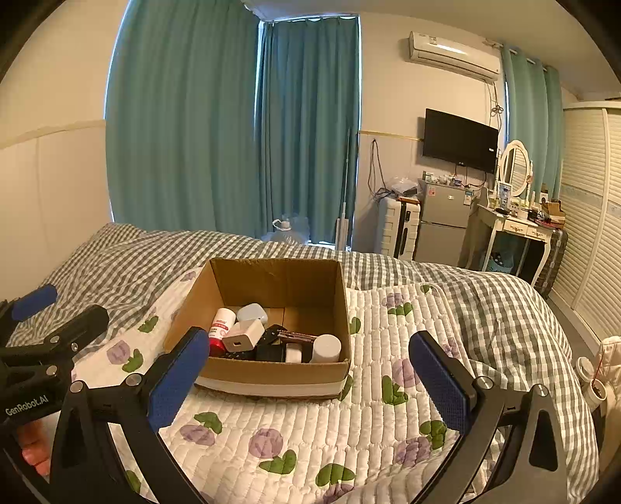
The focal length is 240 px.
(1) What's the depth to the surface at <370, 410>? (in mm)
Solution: 262 mm
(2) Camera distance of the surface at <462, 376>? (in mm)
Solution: 64 mm
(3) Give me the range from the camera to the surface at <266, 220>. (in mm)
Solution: 2397 mm
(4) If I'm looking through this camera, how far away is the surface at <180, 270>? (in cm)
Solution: 48 cm
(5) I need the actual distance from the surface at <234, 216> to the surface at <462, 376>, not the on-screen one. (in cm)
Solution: 198 cm
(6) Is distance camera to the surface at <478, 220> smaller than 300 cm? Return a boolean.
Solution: True
